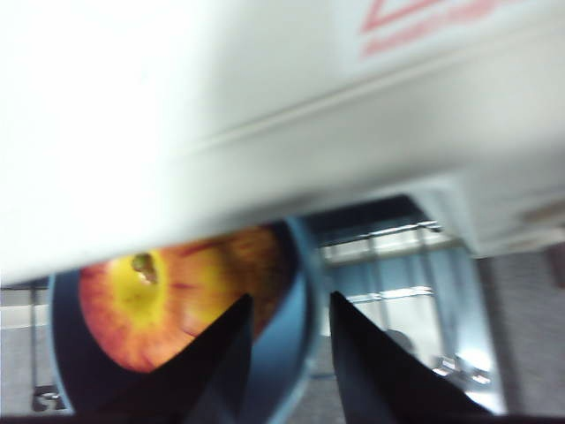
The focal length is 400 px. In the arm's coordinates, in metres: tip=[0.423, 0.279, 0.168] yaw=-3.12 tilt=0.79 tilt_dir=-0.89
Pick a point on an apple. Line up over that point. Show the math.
Apple: at (168, 299)
Spot straight below the gripper: (312, 306)
Gap right in the picture ~ -0.038 m
Gap up in the picture ~ 0.002 m
Picture right, in the arm's axes = (cos(yaw), sin(yaw)) = (cos(-3.12), sin(-3.12)) = (-1.000, -0.022)
Picture up, in the arm's axes = (-sin(yaw), cos(yaw)) = (0.022, -1.000)
Move = gap right * picture right + gap up * picture up = -0.038 * (-1.000, -0.022) + 0.002 * (0.022, -1.000) = (0.038, -0.001) m
New position = tip + move = (0.423, 0.279) + (0.038, -0.001) = (0.461, 0.278) m
Length of the move = sqrt(0.038**2 + (-0.001)**2) = 0.038 m
Lined up before moving (within 0.02 m)? 0.038 >= 0.02, so no
